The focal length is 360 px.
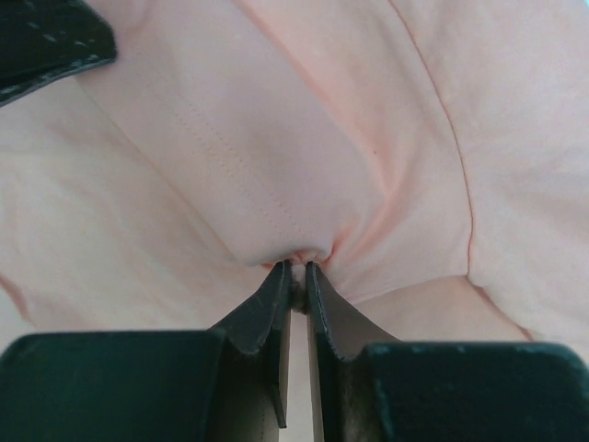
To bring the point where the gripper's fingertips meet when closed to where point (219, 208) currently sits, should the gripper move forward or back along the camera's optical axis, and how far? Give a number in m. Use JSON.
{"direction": "forward", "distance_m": 0.019}

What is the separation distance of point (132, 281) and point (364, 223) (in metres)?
0.13

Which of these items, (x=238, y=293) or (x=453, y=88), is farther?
(x=238, y=293)

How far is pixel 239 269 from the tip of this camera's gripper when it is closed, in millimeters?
50

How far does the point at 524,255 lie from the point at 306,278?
0.342ft

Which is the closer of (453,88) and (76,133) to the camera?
(453,88)

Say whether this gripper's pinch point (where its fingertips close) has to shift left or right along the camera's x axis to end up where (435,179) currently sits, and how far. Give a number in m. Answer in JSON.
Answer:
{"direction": "right", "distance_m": 0.061}

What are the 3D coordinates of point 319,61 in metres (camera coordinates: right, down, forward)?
(0.008, -0.076, 0.165)

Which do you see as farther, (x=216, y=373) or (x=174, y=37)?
(x=174, y=37)

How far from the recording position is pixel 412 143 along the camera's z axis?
163 mm

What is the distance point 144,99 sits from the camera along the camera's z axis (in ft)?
0.55

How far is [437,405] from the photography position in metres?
0.03

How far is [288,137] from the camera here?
164mm

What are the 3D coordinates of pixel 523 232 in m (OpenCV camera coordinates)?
(0.100, 0.003, 0.163)

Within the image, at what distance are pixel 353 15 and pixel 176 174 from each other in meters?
0.11

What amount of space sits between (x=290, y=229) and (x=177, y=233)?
0.07 m

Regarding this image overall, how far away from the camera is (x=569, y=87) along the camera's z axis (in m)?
0.16

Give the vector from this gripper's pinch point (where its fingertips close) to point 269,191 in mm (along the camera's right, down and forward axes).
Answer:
(-13, -34, 15)

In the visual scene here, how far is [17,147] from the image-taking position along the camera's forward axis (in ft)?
0.63

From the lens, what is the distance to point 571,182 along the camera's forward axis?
165 mm

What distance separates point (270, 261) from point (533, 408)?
0.14 m

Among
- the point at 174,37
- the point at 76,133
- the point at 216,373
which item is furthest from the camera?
the point at 76,133

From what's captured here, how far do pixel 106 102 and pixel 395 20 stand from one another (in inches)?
5.62

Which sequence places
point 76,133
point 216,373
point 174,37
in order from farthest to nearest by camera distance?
point 76,133 > point 174,37 > point 216,373

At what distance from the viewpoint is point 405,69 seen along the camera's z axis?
161 mm

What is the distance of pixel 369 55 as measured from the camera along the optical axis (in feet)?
0.53

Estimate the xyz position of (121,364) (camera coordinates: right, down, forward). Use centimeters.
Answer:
(-1.6, 1.2, 3.2)
